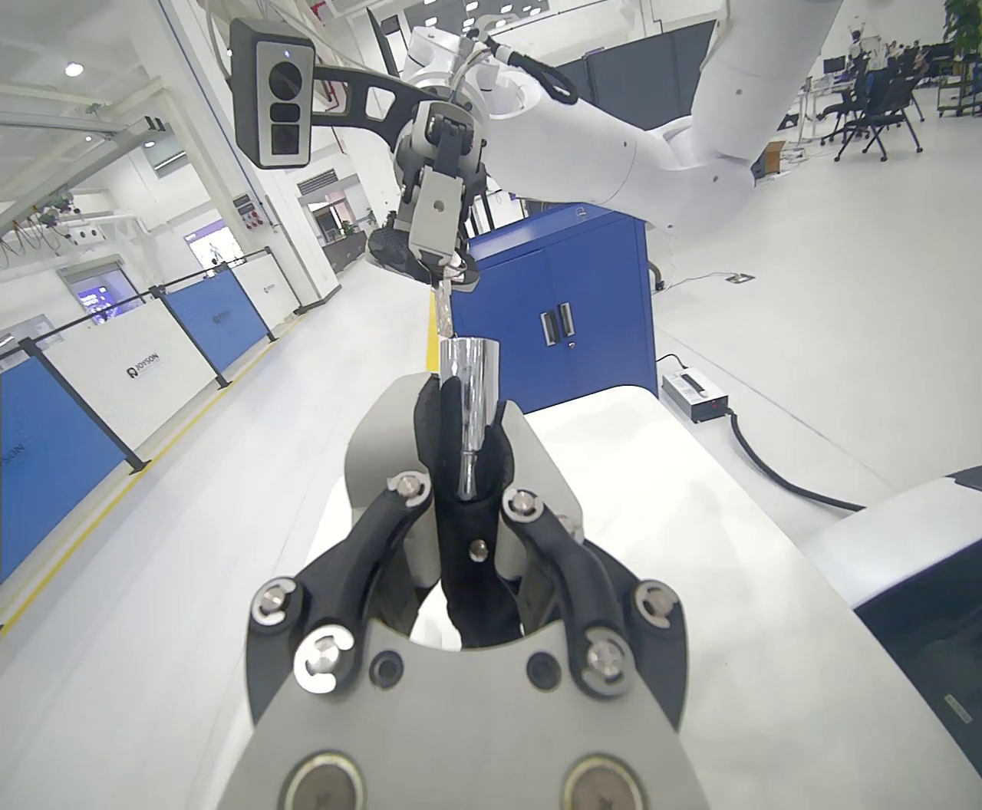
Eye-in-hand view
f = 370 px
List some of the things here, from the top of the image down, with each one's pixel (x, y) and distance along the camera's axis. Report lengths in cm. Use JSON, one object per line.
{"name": "white partition panel", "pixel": [261, 278], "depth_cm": 505.6}
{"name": "blue metal cabinet", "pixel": [565, 293], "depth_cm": 110.2}
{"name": "blue partition panel", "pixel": [219, 316], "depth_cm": 411.1}
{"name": "white partition panel", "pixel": [136, 369], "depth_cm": 296.1}
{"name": "white power adapter box", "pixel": [701, 400], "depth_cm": 131.2}

